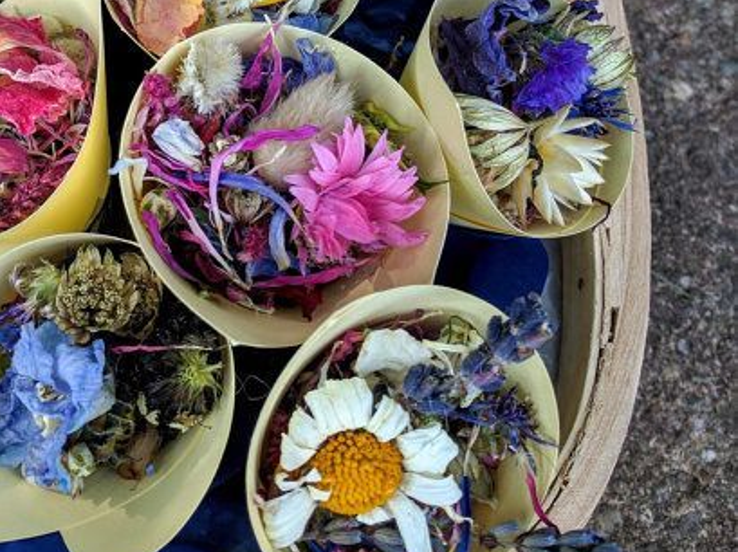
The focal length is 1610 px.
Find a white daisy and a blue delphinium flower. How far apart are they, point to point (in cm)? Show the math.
White daisy: at (361, 468), depth ~ 45.0 cm
Blue delphinium flower: at (47, 403), depth ~ 45.8 cm
Difference in the image plane ~ 9.0 cm
Depth difference = 45.8 - 45.0 = 0.8 cm
Distance = sqrt(difference in the image plane**2 + depth difference**2) = sqrt(9.0**2 + 0.8**2) = 9.0 cm
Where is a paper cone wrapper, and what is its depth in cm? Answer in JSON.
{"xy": [509, 473], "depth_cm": 47.4}
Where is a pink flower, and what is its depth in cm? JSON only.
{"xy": [356, 197], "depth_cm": 46.8}
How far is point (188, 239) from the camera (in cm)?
48.0
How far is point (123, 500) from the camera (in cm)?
47.4
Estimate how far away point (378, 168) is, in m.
0.467
